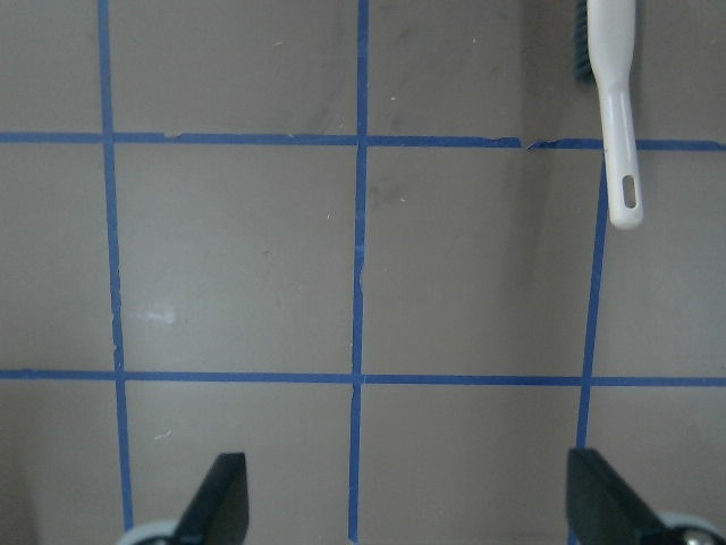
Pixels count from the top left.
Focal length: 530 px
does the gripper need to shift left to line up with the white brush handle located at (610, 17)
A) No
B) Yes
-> A)
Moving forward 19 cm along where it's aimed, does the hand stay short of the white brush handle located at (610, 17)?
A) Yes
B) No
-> A)
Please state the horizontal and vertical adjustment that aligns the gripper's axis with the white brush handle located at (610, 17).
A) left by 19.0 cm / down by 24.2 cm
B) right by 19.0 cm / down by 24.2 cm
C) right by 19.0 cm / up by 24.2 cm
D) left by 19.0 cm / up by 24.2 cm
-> C)
